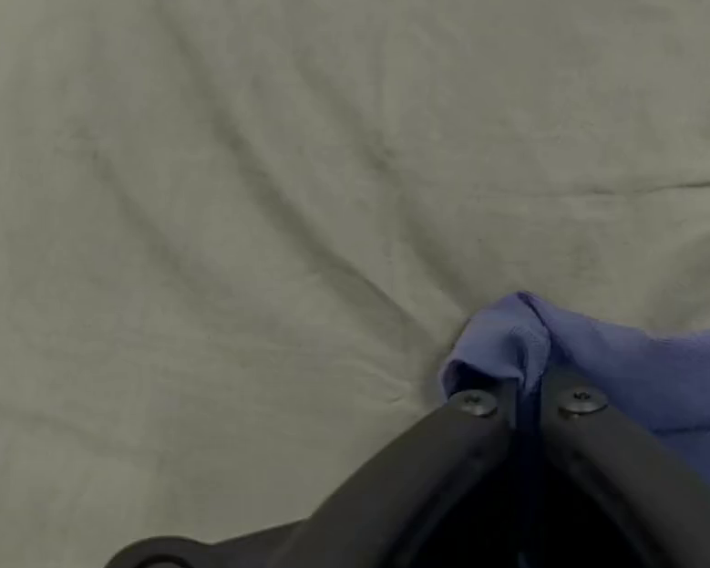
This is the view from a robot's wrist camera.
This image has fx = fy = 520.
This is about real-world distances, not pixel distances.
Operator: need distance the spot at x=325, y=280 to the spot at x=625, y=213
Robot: Around 6 cm, point to point.
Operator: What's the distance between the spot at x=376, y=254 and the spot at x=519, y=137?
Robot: My estimate is 4 cm.
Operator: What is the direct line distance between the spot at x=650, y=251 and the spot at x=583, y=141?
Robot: About 3 cm, straight-line.
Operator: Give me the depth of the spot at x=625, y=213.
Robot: Close to 9 cm.
